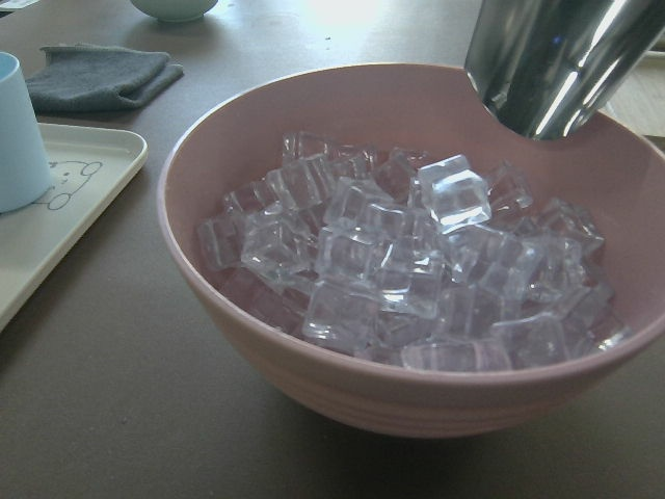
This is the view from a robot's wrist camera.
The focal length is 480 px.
Operator: Determine whether the surface at <169, 272> is positioned farther from the camera than the surface at <271, 271>. Answer yes or no.
Robot: yes
Operator: distance from camera to the surface at <326, 341>?
Robot: 17.5 centimeters or so.
Operator: So how far away from us is the surface at <254, 309> in this picture?
Robot: The surface at <254, 309> sits about 19.0 centimeters away.
Operator: How far away from the viewer does the surface at <579, 130> sit?
Robot: 23.4 centimeters.
Operator: At what distance from the camera does the surface at <578, 414> appear?
Robot: It's 21.6 centimeters away.
Operator: The surface at <572, 200> — depth?
Robot: Looks like 24.3 centimeters.
